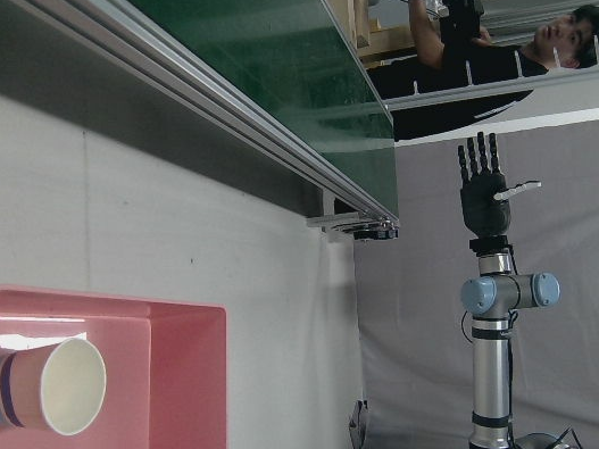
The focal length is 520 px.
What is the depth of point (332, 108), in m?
0.829
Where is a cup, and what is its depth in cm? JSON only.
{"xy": [52, 385], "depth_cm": 44.0}
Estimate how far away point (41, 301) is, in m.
0.416
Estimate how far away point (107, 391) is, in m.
0.569
